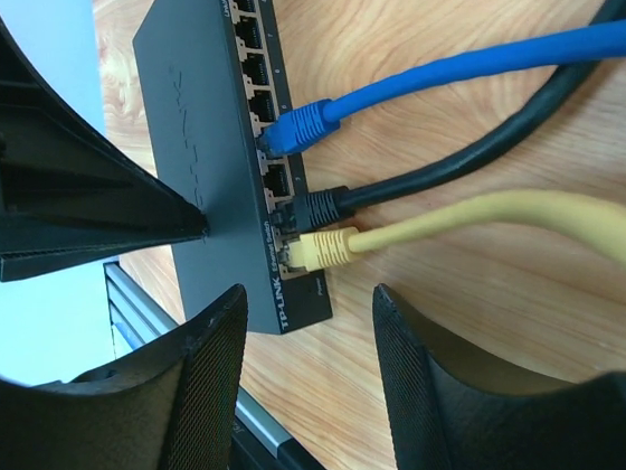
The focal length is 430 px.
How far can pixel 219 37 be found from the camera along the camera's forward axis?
0.534 feet

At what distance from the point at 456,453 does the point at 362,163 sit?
102 mm

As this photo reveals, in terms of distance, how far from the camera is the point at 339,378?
0.579ft

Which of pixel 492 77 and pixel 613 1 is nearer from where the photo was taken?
pixel 613 1

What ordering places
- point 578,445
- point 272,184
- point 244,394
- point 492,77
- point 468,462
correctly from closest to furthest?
point 578,445 → point 468,462 → point 492,77 → point 272,184 → point 244,394

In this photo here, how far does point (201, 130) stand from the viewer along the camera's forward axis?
0.186m

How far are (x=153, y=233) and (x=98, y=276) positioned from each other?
0.369 metres

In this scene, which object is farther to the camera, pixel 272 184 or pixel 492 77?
pixel 272 184

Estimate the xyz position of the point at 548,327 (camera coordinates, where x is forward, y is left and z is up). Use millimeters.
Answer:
(105, -58, -23)

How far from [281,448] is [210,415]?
0.461 ft

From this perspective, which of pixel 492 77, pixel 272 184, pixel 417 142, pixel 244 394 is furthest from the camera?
pixel 244 394

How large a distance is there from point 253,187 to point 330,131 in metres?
0.036

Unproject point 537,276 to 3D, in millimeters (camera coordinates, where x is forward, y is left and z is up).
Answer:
(105, -55, -10)

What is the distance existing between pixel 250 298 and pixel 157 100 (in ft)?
0.391

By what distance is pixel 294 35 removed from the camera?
0.546 feet

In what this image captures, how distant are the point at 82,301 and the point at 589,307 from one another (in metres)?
0.513

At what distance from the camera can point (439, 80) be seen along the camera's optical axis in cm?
10.5

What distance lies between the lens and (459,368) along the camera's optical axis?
0.261 ft

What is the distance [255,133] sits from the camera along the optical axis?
162mm

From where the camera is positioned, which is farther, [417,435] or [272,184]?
[272,184]

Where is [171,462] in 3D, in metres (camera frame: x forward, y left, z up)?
(0.070, 0.023, -0.037)

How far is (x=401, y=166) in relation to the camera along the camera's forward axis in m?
0.134

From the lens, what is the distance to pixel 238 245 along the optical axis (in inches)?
6.85
